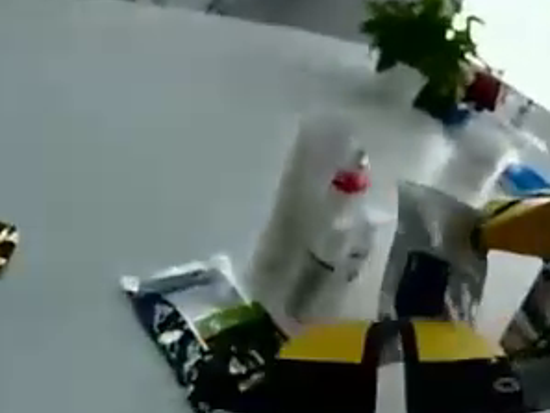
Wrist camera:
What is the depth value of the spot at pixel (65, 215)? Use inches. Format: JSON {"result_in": 14.6}
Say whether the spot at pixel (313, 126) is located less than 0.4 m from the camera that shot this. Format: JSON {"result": true}
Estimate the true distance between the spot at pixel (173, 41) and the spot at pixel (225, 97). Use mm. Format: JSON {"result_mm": 266}
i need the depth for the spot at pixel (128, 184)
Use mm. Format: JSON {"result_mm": 442}
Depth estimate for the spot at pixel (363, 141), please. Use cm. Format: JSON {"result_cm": 78.1}
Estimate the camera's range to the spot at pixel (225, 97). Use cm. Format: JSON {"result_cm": 71.6}
